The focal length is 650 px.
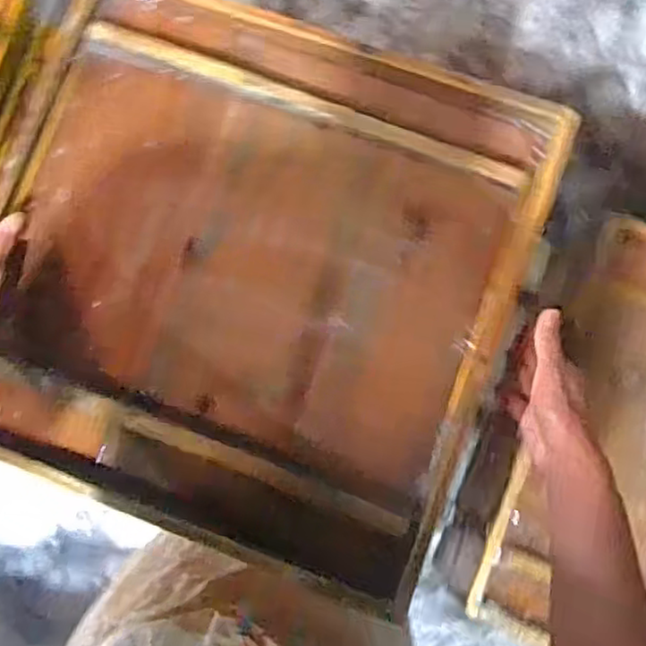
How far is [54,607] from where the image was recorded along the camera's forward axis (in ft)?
4.406

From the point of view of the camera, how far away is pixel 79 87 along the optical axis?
0.688 metres

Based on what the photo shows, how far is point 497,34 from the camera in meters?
1.780

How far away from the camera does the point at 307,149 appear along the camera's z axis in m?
0.696

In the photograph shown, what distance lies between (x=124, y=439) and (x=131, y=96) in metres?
0.382

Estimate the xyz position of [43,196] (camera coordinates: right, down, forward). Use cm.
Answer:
(-30.9, -14.0, 68.5)

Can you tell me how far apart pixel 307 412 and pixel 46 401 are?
279mm

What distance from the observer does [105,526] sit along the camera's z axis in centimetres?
146.1

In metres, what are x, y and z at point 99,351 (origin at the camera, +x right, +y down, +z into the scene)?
(-0.245, 0.031, 0.697)

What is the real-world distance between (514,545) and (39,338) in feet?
2.092

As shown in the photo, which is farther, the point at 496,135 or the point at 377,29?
the point at 377,29

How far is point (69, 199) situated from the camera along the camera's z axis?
2.274 ft

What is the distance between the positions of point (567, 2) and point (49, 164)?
1.418 metres

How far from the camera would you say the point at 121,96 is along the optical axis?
27.48 inches

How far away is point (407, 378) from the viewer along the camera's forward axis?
733 millimetres

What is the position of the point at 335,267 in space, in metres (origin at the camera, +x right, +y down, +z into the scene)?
(0.013, -0.060, 0.701)

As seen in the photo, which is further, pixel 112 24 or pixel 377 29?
pixel 377 29

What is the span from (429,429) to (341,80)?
1.315 feet

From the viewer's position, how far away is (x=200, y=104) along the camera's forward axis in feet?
2.322

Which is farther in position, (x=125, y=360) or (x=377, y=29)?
(x=377, y=29)

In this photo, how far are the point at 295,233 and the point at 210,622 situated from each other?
41.8 cm
